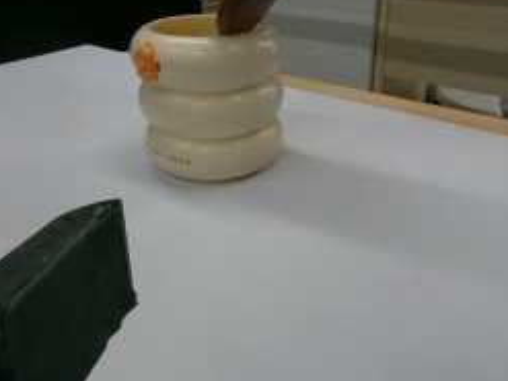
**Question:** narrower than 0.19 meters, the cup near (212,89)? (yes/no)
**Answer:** yes

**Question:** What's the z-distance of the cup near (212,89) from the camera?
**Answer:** 27.9 centimeters

